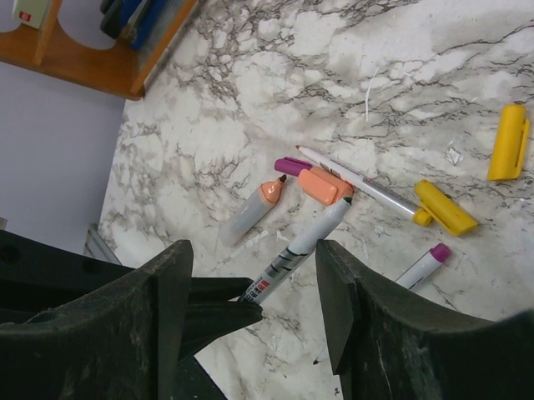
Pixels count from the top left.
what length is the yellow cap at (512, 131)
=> 0.041 metres
